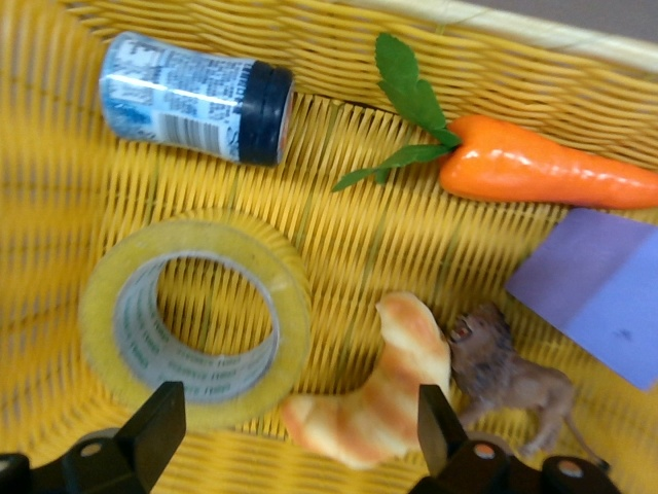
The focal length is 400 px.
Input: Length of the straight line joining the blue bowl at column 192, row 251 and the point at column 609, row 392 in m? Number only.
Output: Not in the image.
